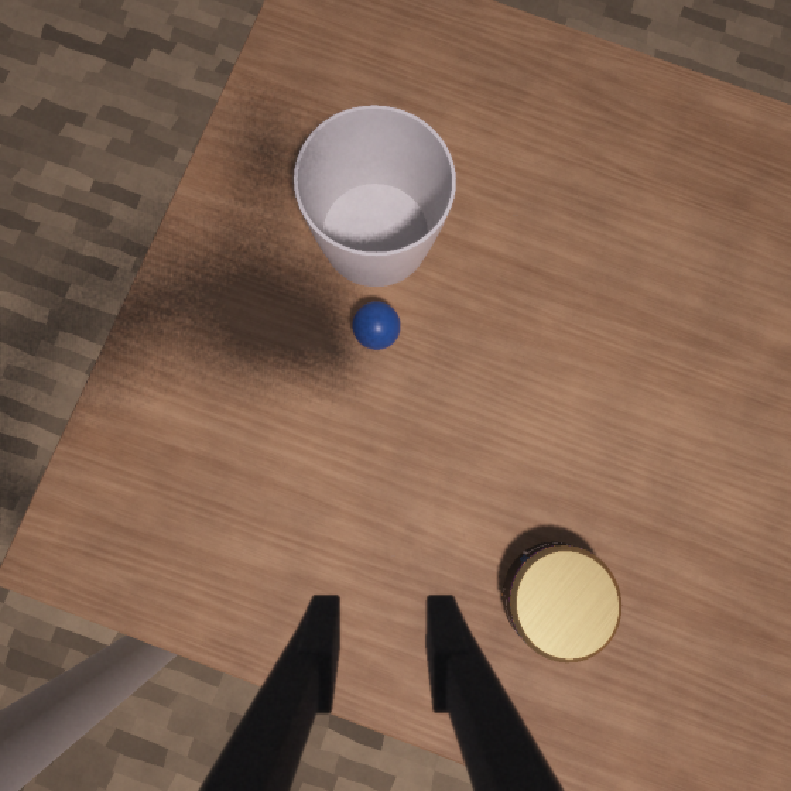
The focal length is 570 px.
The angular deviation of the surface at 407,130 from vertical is 5 deg.
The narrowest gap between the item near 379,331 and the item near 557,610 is 198 millimeters.
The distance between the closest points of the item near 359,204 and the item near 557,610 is 242 millimeters.
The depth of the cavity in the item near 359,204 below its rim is 88 millimeters.
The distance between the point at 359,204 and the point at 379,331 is 128 millimeters.
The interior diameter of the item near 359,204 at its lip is 111 millimeters.
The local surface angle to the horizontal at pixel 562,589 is 0 deg.
